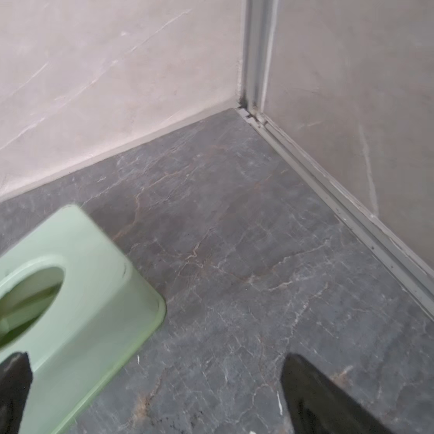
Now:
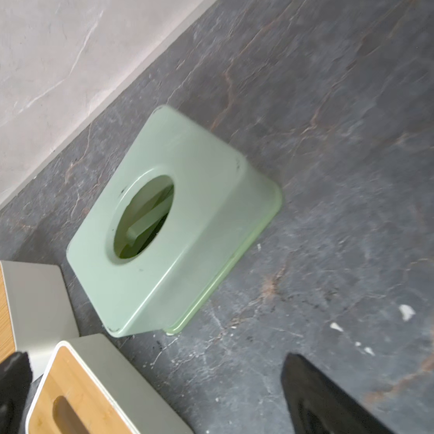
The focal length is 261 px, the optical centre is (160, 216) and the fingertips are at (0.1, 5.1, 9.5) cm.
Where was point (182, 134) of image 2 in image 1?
[82, 231]
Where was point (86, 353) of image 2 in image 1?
out of view
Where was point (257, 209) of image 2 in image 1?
[141, 318]
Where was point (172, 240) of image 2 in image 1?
[43, 338]
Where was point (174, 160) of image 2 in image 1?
[70, 254]
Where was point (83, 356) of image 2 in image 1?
out of view
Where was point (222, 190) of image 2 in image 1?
[107, 290]
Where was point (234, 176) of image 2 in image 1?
[120, 280]
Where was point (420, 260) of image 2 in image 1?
[263, 385]
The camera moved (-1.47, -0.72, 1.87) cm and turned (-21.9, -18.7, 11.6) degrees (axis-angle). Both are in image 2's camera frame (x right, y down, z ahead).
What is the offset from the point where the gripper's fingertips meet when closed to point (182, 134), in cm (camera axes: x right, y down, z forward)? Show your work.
In image 1: (82, 231)
Lens distortion: small
With the camera's turn undone = (82, 231) rotated by (21.9, 18.7, -11.6) degrees = (163, 137)
Disparity in x = 163 − 182 = -19 px
Pixels from centre = 163 − 160 = 3 px
Depth = (focal length × move right − pixels from centre × move ahead) ÷ disparity = (261 × (-1.47) − 3 × 1.87) ÷ (-19) = (-383.67 − 5.61) ÷ (-19) = -389.28 ÷ (-19) = 20.5 cm
Right of the camera ≈ 1.7 cm
Down from the camera ≈ -6.1 cm
Offset = (right, down, depth) − fingertips = (1.7, -6.1, 20.5) − (0.1, 5.1, 9.5) = (1.6, -11.2, 11.0) cm
Would closing now pinch that exact spot? no
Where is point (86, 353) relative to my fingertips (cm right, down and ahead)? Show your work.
In image 1: out of view, so can't triangulate
Depth by eye ≈ 29.0 cm
Right of the camera ≈ -8.2 cm
Down from the camera ≈ 14.2 cm
Offset = (right, down, depth) − fingertips = (-8.2, 14.2, 29.0) − (0.1, 5.1, 9.5) = (-8.3, 9.1, 19.5) cm
Would closing now pinch that exact spot? no
